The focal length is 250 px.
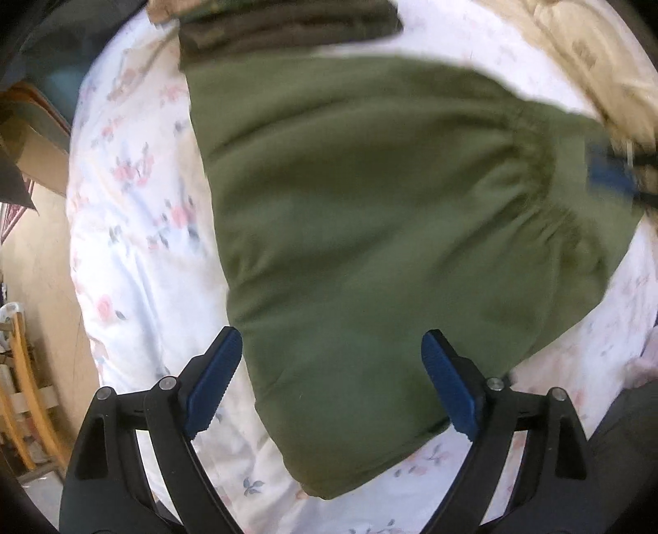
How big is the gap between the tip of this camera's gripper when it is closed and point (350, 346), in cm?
2.7

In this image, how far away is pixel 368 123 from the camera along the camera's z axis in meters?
0.151

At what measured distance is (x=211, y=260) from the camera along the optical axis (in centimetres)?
16.3

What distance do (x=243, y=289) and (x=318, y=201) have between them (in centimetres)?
7.2

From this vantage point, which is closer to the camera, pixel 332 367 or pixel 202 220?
pixel 332 367

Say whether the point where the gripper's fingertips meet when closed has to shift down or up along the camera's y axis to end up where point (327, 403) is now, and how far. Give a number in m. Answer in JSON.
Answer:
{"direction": "down", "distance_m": 0.049}

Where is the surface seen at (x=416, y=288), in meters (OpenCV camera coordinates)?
(0.055, 0.015, 0.156)

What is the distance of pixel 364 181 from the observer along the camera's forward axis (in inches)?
6.26

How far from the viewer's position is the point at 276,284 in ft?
0.496

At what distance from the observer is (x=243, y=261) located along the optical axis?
152 millimetres

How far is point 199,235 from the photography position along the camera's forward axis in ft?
0.543

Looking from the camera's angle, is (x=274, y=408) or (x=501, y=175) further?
(x=501, y=175)

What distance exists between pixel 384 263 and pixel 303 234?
5.4cm

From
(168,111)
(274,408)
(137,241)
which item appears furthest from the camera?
(168,111)

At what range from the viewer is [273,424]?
0.432 feet

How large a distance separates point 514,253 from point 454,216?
0.066 metres

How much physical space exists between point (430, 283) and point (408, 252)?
25mm

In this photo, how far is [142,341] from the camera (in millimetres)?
143

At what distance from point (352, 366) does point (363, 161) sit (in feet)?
0.430

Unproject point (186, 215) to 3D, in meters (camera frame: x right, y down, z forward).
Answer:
(-0.109, -0.037, 0.167)

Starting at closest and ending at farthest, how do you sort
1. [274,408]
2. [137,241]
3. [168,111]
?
[274,408], [137,241], [168,111]

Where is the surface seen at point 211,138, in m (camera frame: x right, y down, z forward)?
(-0.089, -0.094, 0.158)

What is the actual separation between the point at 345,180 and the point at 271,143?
2.14 inches

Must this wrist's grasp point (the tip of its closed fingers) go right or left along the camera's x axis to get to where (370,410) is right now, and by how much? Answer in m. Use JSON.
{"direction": "right", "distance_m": 0.024}

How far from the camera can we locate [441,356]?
0.291ft

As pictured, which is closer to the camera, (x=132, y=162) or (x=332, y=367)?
(x=332, y=367)

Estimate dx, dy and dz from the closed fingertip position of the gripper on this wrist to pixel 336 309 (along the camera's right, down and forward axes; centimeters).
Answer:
(0.4, -0.7, 2.2)
